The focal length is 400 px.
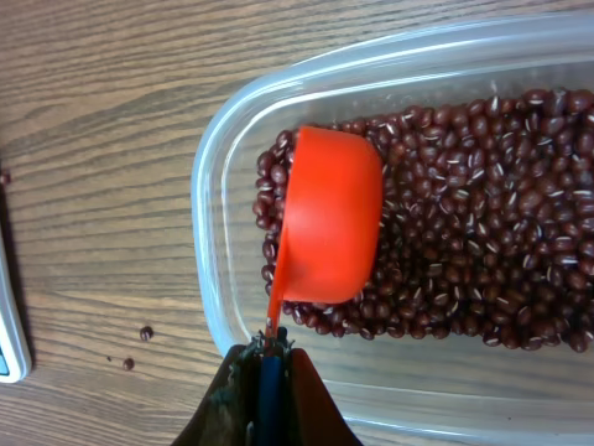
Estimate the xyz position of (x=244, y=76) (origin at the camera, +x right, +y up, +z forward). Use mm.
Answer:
(-26, 74, 200)

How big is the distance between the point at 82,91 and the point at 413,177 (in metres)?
0.194

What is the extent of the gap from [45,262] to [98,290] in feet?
0.147

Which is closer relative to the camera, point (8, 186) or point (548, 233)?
point (548, 233)

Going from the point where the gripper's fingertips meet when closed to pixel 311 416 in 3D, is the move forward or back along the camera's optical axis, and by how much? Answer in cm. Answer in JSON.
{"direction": "back", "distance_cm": 3.3}

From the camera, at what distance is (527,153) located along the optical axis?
0.142 meters

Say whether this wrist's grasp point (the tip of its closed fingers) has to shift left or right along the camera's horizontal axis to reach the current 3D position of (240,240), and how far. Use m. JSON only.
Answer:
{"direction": "left", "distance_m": 0.026}

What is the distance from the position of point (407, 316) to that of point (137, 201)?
16.0 centimetres

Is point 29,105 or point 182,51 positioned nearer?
point 182,51

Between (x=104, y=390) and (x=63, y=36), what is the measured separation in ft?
0.731

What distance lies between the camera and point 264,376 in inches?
3.10

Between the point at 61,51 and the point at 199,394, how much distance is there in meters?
0.219

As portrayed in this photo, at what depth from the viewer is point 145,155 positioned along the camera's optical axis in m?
0.223

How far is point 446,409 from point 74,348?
0.230m

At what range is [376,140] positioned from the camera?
16.2 cm

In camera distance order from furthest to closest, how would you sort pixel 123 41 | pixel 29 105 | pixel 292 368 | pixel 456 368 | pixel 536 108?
pixel 29 105 > pixel 123 41 > pixel 456 368 > pixel 536 108 > pixel 292 368

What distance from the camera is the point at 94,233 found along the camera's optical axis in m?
0.242

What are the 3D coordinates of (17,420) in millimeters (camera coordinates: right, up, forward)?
(-209, -148, 289)

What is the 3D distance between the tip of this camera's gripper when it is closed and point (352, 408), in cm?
13.8

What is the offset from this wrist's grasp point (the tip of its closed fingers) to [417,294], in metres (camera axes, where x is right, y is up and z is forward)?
(0.053, 0.006, 0.070)

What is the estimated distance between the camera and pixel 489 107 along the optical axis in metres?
0.142

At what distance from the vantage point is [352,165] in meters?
0.128

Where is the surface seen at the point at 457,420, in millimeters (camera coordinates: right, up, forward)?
(78, -96, 198)

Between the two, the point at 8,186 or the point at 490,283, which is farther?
the point at 8,186

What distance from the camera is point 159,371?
0.802ft

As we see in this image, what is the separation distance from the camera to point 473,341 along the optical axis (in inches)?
7.48

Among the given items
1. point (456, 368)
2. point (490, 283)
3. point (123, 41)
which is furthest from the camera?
point (123, 41)
